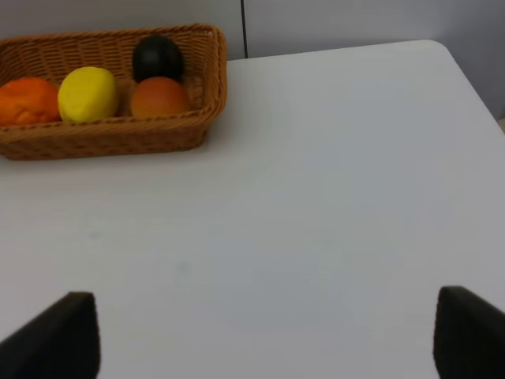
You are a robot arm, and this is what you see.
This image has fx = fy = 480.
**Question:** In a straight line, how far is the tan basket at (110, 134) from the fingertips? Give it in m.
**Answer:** 0.405 metres.

